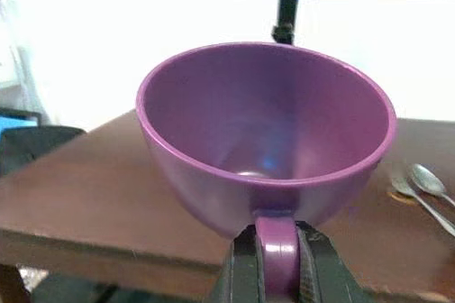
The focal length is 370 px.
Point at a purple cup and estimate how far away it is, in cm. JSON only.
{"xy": [266, 133], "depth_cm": 18.4}
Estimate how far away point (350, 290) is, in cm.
7.7
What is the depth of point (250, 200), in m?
0.106
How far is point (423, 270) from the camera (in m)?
0.351
